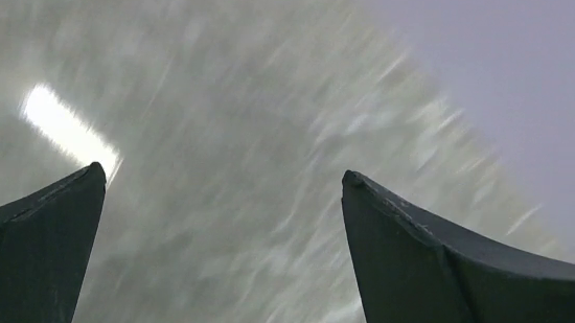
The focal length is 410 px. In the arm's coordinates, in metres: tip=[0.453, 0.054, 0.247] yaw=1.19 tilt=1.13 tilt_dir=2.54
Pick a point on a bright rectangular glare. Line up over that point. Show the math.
Bright rectangular glare: at (46, 111)
Where the gripper would land: (119, 196)
Offset right in the image ≈ -0.064 m
Offset up in the image ≈ 0.069 m
Image right, in the arm's axes = (cos(yaw), sin(yaw)) = (cos(1.19), sin(1.19)) = (0.372, 0.928)
Image up, in the arm's axes = (-sin(yaw), cos(yaw)) = (-0.928, 0.372)
Move = offset right × image right + offset up × image up = -0.064 × (0.372, 0.928) + 0.069 × (-0.928, 0.372) = (-0.088, -0.034) m
New position = tip + move = (0.453, 0.054) + (-0.088, -0.034) = (0.365, 0.020) m
Length of the move = √((-0.088)² + (-0.034)²) = 0.094 m
Lined up before the move (within 0.02 m)? 0.094 ≥ 0.02, so no
